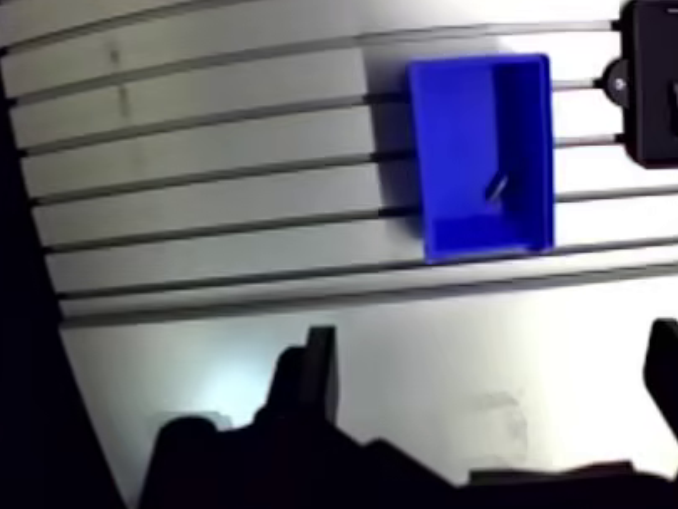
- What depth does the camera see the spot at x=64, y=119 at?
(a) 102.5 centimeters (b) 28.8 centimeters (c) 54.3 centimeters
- c
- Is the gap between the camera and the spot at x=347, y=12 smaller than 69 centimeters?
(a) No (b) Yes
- b
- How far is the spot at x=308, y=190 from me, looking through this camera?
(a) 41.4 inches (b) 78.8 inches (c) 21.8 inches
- c
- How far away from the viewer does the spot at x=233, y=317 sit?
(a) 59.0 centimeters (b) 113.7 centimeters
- a
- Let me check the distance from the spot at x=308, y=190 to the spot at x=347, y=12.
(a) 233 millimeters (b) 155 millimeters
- b
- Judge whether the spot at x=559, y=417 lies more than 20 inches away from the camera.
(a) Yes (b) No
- a
